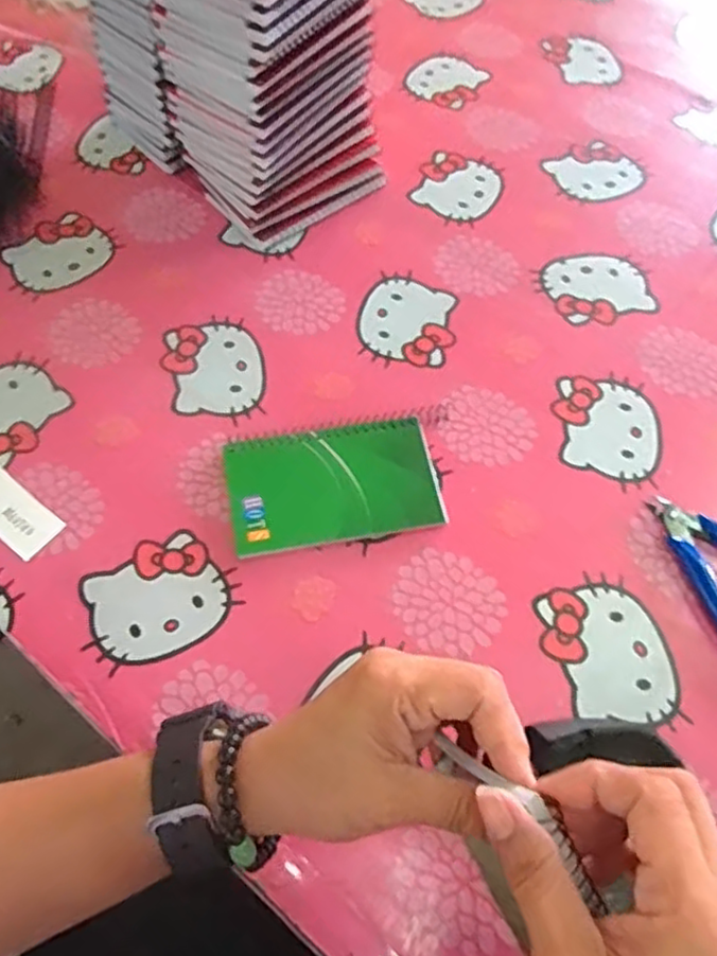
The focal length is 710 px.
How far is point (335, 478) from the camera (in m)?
0.457
